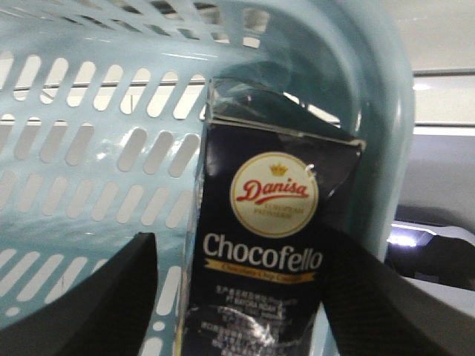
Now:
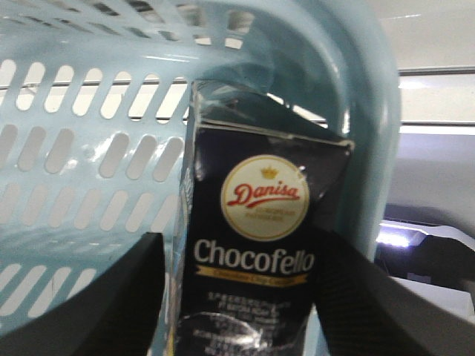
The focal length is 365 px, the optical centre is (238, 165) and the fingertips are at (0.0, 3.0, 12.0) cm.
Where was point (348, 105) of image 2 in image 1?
[361, 105]
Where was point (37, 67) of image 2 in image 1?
[61, 62]
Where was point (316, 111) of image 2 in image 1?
[331, 111]
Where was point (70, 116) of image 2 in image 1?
[90, 110]
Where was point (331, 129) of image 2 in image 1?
[344, 129]
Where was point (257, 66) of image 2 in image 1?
[274, 65]
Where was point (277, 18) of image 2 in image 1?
[293, 17]
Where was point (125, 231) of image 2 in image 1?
[140, 224]
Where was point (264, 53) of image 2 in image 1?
[282, 52]
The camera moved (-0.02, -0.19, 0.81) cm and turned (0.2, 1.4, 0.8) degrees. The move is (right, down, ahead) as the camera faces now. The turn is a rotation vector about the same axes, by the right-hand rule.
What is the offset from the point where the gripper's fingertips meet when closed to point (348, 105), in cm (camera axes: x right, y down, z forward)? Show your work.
Same point in image 1: (361, 105)
Lens distortion: small
Without the rotation = (361, 105) rotated by (-0.2, -1.4, -0.8) degrees = (350, 105)
Disparity in x = 350 - 348 = 2 px, too small to triangulate
Depth by eye ≈ 11.7 cm
Right of the camera = (x - centre x) · depth / focal length = (348 - 238) · 11.7 / 365 = 3.5 cm
Down from the camera = (y - centre y) · depth / focal length = (105 - 165) · 11.7 / 365 = -1.9 cm
Offset = (right, down, depth) - fingertips = (3.5, -1.9, 11.7) - (0.0, 3.0, 12.0) = (3.5, -4.9, -0.3) cm
Between the fingers? no
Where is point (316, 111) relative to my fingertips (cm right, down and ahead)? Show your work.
Same point in image 1: (331, 111)
Lens distortion: small
Without the rotation = (331, 111) rotated by (-0.2, -1.4, -0.8) degrees = (321, 111)
Disparity in x = 321 - 316 = 5 px, too small to triangulate
Depth by eye ≈ 14.1 cm
Right of the camera = (x - centre x) · depth / focal length = (316 - 238) · 14.1 / 365 = 3.0 cm
Down from the camera = (y - centre y) · depth / focal length = (111 - 165) · 14.1 / 365 = -2.1 cm
Offset = (right, down, depth) - fingertips = (3.0, -2.1, 14.1) - (0.0, 3.0, 12.0) = (3.0, -5.1, 2.1) cm
Between the fingers? no
